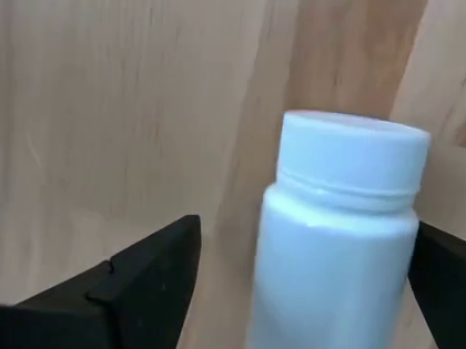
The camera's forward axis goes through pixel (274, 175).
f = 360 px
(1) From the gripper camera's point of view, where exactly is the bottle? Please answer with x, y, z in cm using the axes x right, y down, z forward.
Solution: (1.5, 1.1, 8.2)
